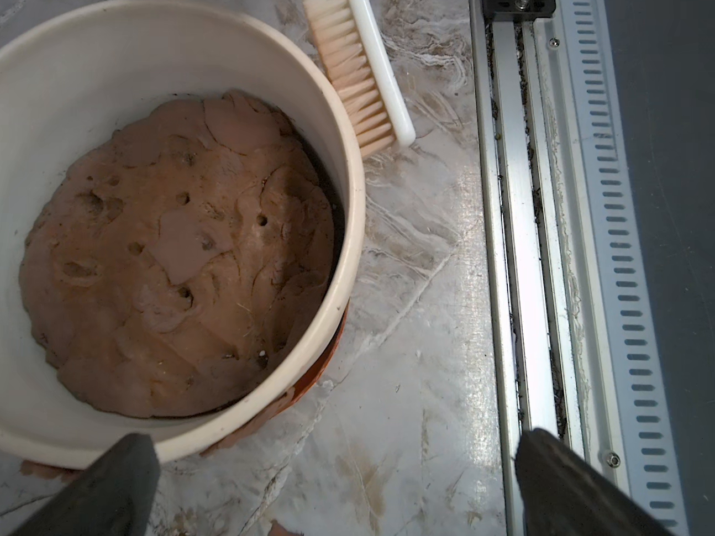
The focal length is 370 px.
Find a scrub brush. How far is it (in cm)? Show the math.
Location: (342, 25)
Endpoints: (319, 56), (381, 37)
Size in pixels = sqrt((381 - 319)**2 + (56 - 37)**2) = 65 px
Real size ~ 3.3 cm
Depth = focal length * real size / size in pixels = 370 * 3.3 / 65 = 18.8 cm
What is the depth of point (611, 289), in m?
0.315
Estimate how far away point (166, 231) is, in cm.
21.6
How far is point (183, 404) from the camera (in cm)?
19.5
